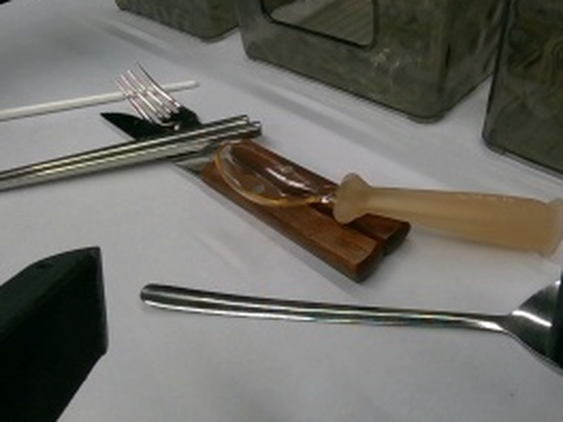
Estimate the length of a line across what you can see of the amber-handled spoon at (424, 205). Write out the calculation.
Real size: about 13.5 cm
Endpoints: (218, 169), (562, 230)
Size in the image = sqrt((562 - 218)^2 + (230 - 169)^2) = 349 px
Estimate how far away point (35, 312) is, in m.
0.068
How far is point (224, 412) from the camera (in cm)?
14.6
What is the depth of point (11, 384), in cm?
6.3
